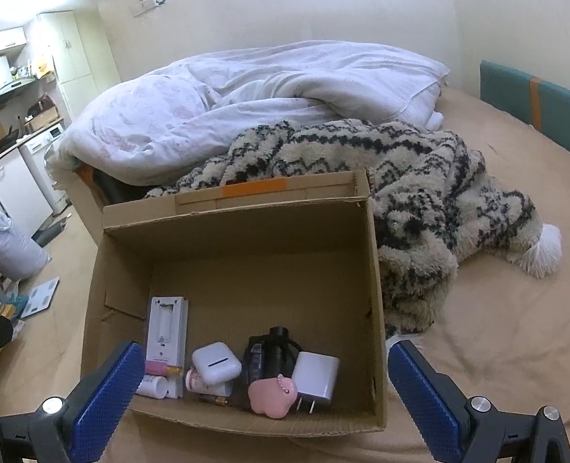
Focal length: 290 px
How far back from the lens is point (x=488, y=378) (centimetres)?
22.7

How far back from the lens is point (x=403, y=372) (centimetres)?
8.9

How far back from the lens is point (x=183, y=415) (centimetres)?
20.0

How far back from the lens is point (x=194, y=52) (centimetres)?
132.5

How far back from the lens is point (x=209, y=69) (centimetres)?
104.7

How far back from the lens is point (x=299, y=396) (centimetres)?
22.8

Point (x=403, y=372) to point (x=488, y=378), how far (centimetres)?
24.7

